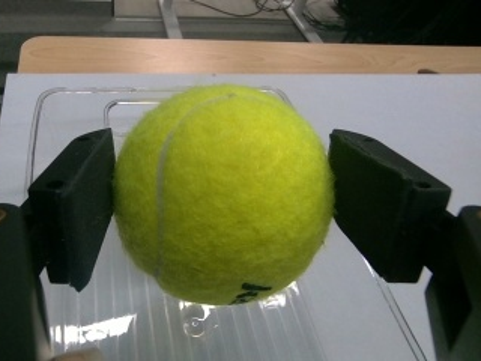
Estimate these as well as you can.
what is distance of the tennis ball to the camera
Use cm. -> The depth is 8.1cm.
Quick check: width of the tennis ball (cm)? -> Close to 6.5cm.
